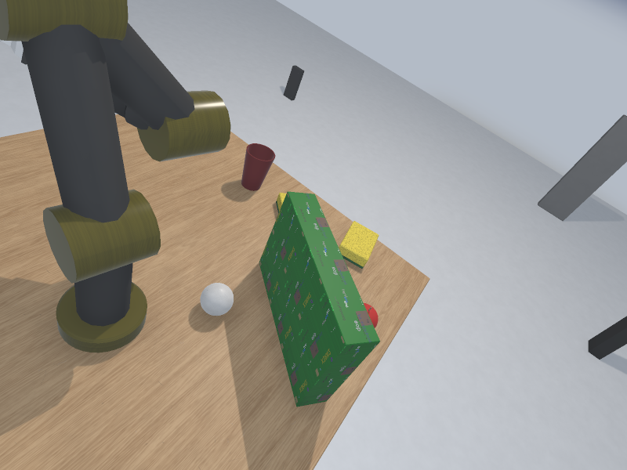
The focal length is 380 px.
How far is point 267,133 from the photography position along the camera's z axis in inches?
104.75

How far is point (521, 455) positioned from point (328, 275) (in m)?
1.544

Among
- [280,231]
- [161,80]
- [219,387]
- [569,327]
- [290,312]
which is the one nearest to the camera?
[161,80]

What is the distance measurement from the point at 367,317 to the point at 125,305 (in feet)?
1.151

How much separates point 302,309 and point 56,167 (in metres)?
0.374

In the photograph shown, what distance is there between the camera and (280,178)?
1043 mm

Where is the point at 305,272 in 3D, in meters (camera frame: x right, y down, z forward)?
(-0.013, 0.058, 0.599)

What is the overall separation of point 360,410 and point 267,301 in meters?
0.928

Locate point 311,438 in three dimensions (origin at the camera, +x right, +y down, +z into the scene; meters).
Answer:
(-0.003, 0.311, 0.585)

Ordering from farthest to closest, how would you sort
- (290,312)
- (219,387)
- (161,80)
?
(290,312)
(219,387)
(161,80)

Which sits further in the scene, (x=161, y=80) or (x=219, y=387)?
(x=219, y=387)

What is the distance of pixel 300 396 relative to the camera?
598 mm

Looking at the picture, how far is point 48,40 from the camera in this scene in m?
0.354

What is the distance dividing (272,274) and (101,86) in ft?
1.396

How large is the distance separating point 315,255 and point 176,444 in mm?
321

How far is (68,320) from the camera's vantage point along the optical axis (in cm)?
54.5

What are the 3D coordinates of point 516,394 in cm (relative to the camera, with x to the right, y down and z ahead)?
(94.9, 74.4, 178.4)

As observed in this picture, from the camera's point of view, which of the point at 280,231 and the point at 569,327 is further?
the point at 569,327

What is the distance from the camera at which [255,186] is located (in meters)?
0.952

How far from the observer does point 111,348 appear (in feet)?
1.850

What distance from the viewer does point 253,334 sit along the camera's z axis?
67.5 cm

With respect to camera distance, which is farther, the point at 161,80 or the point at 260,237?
the point at 260,237

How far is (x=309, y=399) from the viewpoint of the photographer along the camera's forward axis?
59.9 centimetres
